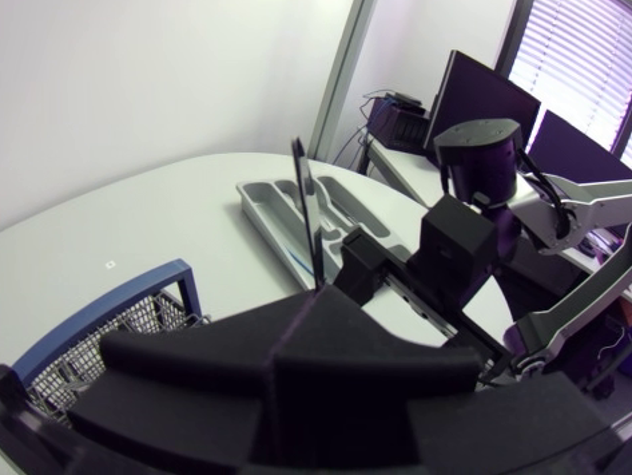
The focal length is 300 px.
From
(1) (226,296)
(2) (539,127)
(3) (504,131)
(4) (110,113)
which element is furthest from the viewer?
(2) (539,127)

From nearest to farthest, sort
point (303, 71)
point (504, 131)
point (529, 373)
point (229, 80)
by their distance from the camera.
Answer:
point (504, 131)
point (529, 373)
point (229, 80)
point (303, 71)

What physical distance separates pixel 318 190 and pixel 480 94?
0.91m

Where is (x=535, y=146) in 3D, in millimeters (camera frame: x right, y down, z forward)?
(1186, -474, 1273)

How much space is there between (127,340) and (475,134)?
9.33 inches

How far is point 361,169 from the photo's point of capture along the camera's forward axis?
1624 mm

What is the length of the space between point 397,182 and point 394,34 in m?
1.11

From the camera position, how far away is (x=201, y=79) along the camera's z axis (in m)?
0.72

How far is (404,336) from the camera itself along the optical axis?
0.51 m

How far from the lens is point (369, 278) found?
0.23 m

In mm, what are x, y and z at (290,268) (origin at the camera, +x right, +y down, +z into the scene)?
(-46, 55, 540)

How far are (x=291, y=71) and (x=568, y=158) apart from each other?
1503 mm

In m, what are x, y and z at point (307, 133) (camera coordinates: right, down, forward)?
(-0.041, -0.482, 1.346)

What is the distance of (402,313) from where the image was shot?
0.55 metres

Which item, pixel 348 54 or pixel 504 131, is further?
pixel 348 54

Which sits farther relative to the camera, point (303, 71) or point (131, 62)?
point (303, 71)

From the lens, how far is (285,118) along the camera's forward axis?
1145 mm

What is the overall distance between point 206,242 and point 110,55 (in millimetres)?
481

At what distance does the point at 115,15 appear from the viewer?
1.331 feet

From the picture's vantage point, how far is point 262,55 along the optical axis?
0.85 meters

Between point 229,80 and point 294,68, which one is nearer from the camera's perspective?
point 229,80

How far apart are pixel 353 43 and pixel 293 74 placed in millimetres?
299

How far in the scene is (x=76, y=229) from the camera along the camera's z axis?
1.593 feet
